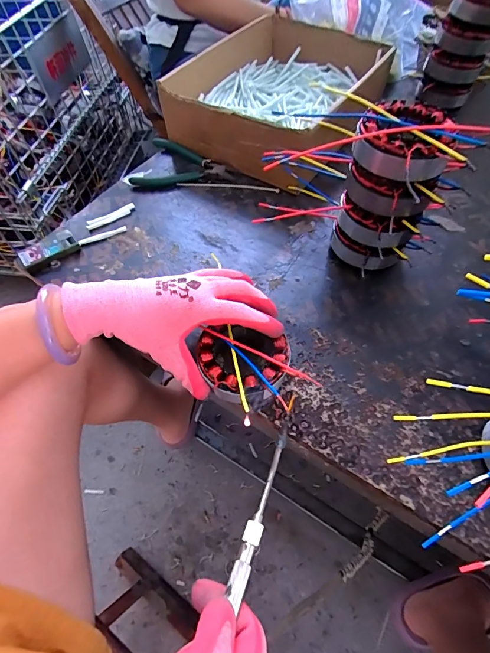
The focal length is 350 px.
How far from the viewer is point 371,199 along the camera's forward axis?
0.345 m

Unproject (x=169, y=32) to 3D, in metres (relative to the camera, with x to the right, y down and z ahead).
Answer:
(-0.176, -0.683, 0.824)

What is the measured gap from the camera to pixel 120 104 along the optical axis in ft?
3.902

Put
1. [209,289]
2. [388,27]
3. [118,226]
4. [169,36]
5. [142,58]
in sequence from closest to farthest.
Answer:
[209,289] < [118,226] < [388,27] < [169,36] < [142,58]

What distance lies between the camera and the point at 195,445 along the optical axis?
2.819 feet

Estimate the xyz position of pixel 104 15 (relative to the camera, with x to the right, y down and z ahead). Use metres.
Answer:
(-0.364, -0.805, 0.918)

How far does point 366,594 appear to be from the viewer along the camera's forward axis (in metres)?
0.698

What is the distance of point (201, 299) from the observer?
0.299 m

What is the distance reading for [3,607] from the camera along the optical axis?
0.982 ft

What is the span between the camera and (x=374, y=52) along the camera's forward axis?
0.583 m

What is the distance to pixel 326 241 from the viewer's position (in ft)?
1.470

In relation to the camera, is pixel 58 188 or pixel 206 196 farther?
pixel 58 188

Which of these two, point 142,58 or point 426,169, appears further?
point 142,58

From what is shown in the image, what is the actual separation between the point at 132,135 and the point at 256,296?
1.288m

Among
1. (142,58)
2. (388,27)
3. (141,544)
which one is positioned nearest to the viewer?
(388,27)

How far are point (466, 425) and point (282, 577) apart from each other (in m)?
0.584

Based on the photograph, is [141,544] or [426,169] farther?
[141,544]

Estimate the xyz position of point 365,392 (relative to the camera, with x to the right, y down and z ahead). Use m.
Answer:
(0.116, 0.064, 0.343)

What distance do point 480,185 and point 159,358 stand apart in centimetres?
52.6

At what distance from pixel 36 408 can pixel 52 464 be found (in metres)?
0.059

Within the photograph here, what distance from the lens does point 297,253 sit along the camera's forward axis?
0.439 meters

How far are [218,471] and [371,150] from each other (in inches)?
28.96

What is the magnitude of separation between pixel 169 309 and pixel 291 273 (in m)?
0.183
